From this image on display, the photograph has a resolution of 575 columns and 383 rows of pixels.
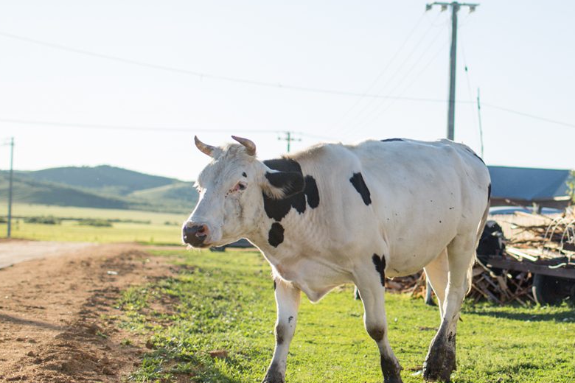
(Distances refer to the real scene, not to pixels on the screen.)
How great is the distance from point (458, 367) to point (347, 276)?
217cm

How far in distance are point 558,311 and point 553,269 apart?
90 centimetres

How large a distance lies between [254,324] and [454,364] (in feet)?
13.6

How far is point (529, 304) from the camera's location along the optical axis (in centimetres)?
1274

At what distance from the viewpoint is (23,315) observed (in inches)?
350

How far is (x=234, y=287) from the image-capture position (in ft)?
51.5

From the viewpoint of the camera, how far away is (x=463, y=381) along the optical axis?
21.3ft

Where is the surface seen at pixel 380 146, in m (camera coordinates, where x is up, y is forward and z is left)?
(0.49, 6.71, -1.02)

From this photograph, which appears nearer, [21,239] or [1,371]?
[1,371]

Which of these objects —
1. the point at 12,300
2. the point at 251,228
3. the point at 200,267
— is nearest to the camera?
the point at 251,228

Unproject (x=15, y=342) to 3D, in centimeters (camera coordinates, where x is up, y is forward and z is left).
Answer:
(-163, 707, 294)

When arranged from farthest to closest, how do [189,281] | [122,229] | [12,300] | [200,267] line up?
[122,229], [200,267], [189,281], [12,300]

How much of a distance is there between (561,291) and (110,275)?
1066cm

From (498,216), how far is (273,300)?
937cm

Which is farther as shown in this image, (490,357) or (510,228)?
(510,228)

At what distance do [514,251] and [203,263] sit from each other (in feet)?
42.8

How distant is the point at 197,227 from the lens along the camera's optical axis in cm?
511

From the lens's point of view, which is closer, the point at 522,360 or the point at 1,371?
the point at 1,371

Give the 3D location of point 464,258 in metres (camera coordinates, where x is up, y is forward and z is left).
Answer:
(-0.78, 7.13, -2.08)

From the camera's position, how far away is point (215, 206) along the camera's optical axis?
5352 millimetres

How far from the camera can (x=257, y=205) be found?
225 inches

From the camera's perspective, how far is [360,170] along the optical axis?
6157mm

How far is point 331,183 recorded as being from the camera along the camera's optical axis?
236 inches
